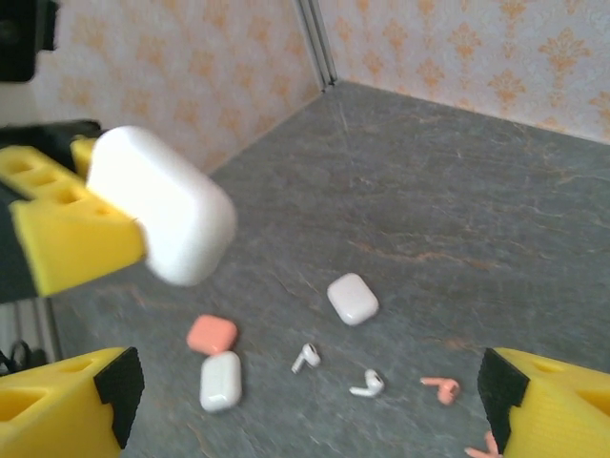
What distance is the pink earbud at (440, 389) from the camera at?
32.8 cm.
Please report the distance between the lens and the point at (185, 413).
39.9 cm.
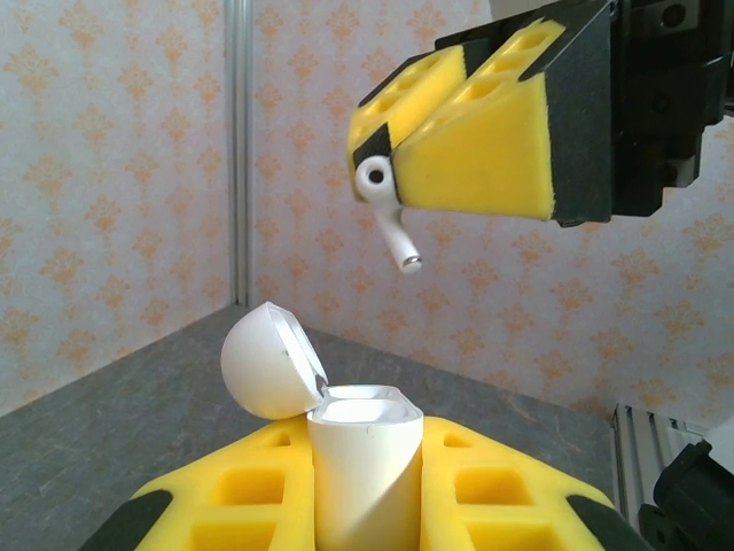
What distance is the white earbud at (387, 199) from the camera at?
11.2 cm.
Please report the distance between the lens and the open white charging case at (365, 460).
7.1 cm.
